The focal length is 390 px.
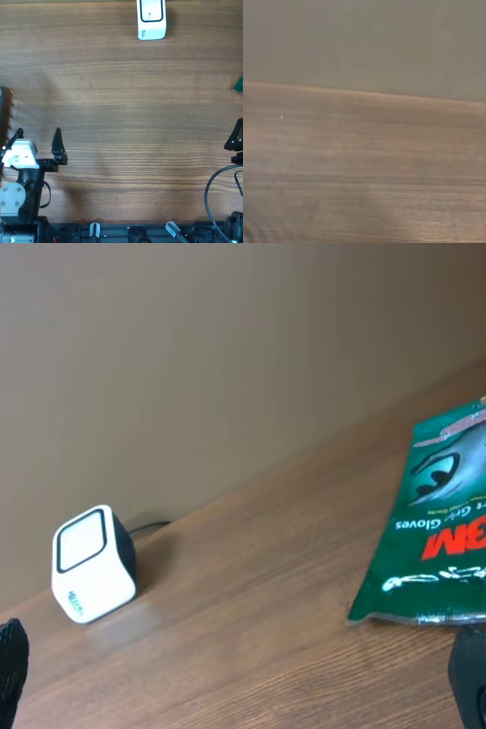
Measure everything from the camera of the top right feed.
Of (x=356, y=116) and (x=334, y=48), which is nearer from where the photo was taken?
(x=356, y=116)

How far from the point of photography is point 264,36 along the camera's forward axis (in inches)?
24.16

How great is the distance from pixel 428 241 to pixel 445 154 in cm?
15.0

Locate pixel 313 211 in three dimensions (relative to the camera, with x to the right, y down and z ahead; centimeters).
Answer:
(-4.5, 8.4, 37.3)

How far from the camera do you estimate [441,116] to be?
1.823 feet

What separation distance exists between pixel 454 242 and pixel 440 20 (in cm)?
34.8

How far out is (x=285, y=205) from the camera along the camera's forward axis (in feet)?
1.248

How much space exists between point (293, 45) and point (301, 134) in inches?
6.81

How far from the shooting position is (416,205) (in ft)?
1.238

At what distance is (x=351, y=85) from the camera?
24.83 inches

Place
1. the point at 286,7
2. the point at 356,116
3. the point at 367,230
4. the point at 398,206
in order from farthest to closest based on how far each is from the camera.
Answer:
the point at 286,7, the point at 356,116, the point at 398,206, the point at 367,230

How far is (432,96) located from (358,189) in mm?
269

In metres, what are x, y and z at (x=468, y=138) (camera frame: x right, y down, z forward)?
(0.138, 0.022, 0.499)

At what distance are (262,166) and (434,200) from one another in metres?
0.185

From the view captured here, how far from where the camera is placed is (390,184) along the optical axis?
410mm

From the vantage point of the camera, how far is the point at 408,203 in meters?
0.381

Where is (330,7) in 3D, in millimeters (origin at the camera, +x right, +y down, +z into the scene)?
(-44, -160, 580)

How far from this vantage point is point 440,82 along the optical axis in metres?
0.607

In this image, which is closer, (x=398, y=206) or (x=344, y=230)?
(x=344, y=230)

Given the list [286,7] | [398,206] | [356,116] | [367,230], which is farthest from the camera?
[286,7]

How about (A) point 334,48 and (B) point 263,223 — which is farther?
(A) point 334,48

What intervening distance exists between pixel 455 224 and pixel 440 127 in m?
0.196

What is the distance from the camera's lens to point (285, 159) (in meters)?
0.451
